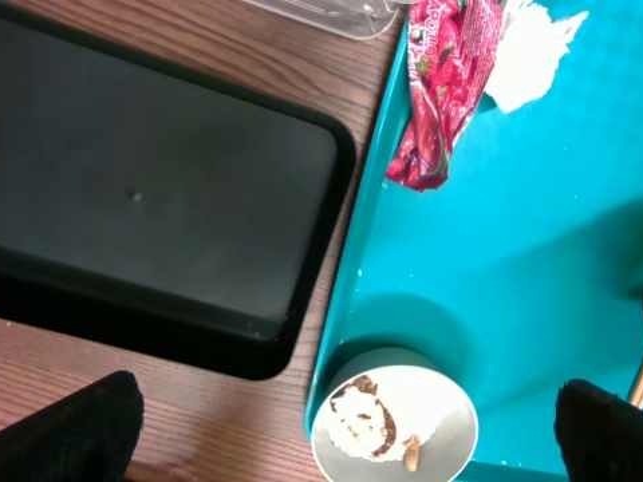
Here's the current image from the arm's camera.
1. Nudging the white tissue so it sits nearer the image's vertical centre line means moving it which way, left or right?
left
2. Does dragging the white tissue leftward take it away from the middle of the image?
no
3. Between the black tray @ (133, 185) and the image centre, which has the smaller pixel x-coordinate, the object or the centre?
the object
